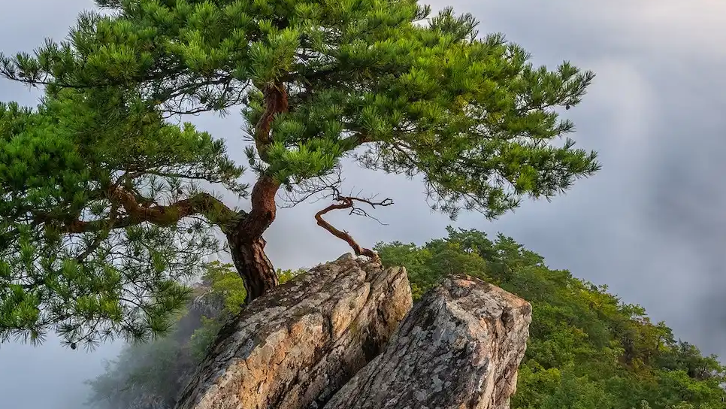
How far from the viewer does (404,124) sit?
8371 millimetres

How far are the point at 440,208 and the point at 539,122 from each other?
1875 mm

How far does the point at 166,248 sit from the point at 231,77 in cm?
302

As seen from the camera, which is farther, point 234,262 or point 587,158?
point 234,262

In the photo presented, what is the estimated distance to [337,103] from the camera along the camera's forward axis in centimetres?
824

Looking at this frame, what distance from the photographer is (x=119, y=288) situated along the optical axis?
814 cm

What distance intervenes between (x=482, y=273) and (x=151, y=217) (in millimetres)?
24614

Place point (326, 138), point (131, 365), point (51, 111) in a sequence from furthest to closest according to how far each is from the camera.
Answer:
point (131, 365) → point (51, 111) → point (326, 138)

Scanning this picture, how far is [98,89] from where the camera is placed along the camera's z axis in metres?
8.25

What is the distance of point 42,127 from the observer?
864 cm

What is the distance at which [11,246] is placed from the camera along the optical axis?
7832 millimetres

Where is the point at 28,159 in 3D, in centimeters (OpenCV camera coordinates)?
(-391, -54, 806)

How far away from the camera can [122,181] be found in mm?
9266

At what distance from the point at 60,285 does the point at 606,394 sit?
21.3 meters

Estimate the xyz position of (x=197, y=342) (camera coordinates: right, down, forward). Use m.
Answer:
(-8.18, 6.85, 33.73)

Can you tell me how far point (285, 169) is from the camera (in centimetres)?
732

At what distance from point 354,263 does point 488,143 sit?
2994 millimetres

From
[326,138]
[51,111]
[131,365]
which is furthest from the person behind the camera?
[131,365]

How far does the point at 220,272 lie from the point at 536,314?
16.1 metres

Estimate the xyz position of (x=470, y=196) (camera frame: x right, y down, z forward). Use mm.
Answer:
(1523, -115, 9331)

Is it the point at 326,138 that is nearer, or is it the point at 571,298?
the point at 326,138

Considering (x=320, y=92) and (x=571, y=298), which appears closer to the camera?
(x=320, y=92)

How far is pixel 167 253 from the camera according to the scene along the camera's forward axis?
9598 mm
